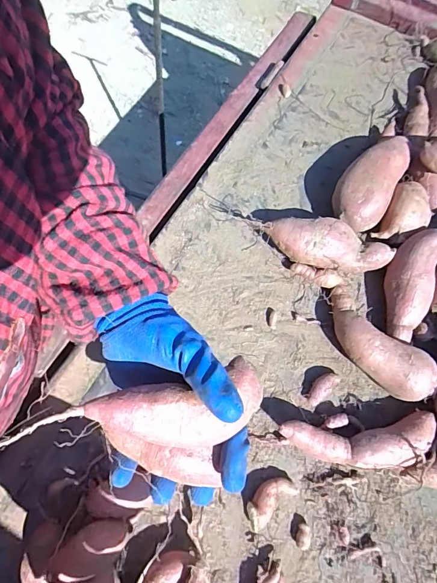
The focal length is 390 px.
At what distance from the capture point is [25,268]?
21.5 cm

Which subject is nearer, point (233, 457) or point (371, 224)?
point (233, 457)

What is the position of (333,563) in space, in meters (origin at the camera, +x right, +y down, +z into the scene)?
(0.116, 0.274, 0.394)

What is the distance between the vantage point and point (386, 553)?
0.40 m

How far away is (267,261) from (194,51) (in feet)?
5.01

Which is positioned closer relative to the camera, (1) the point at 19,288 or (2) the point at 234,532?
(1) the point at 19,288

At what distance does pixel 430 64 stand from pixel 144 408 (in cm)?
67.7

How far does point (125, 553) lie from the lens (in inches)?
15.49

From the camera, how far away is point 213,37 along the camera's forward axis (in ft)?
5.49

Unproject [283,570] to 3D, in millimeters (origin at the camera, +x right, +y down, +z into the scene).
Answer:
(65, 280, 391)

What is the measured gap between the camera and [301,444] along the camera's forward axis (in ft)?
1.34

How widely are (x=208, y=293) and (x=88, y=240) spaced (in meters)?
0.23

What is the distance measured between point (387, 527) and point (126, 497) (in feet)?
0.89

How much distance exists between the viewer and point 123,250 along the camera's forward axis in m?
0.29

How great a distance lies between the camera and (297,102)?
60.6 cm

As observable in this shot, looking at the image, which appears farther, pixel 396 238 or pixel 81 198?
pixel 396 238

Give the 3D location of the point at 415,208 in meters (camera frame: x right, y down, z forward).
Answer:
(0.241, -0.102, 0.478)

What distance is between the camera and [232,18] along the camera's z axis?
5.736 ft

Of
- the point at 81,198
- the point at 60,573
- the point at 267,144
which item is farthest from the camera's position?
the point at 267,144

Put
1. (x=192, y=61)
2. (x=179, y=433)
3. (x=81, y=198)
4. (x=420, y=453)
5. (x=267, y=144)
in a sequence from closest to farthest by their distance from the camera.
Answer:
(x=179, y=433), (x=81, y=198), (x=420, y=453), (x=267, y=144), (x=192, y=61)

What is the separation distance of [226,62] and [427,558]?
5.666ft

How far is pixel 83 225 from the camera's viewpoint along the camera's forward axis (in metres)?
0.28

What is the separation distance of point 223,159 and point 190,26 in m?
1.48
